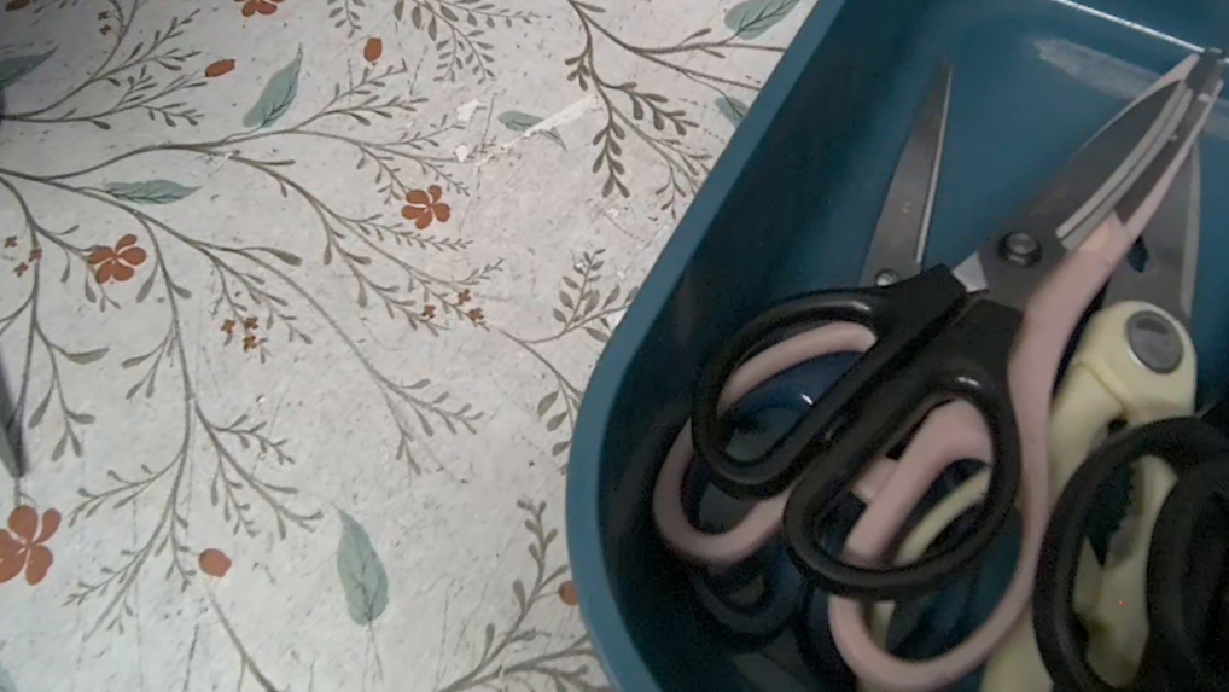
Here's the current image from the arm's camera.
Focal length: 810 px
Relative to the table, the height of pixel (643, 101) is 0 centimeters.
